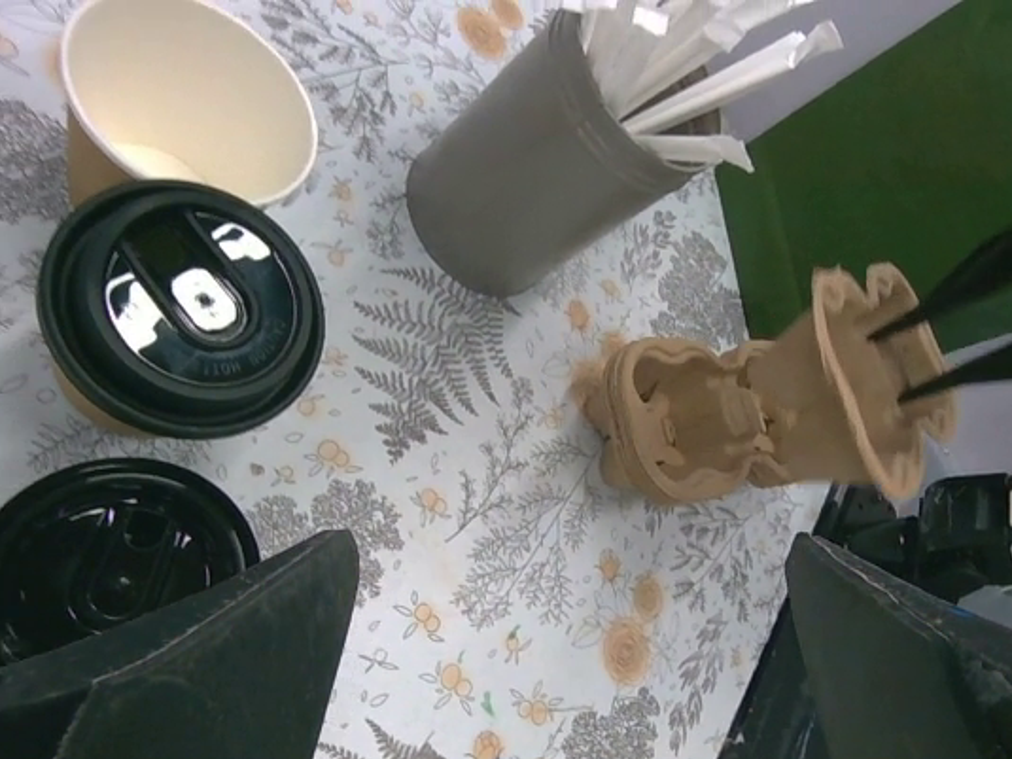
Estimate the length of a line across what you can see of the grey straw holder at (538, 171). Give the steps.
Actual span ~ 9.4 cm
Edge pixels: (476, 101), (589, 243)
Span in pixels = sqrt((589 - 476)**2 + (243 - 101)**2) = 181 px
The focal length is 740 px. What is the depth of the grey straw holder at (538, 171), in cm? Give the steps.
Distance from the camera = focal length * actual span / span in pixels = 740 * 9.4 / 181 = 38.4 cm
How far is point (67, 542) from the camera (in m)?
0.25
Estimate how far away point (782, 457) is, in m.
0.34
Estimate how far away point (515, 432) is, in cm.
45.3
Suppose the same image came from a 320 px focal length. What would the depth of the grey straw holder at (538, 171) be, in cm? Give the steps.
Distance from the camera = focal length * actual span / span in pixels = 320 * 9.4 / 181 = 16.6 cm
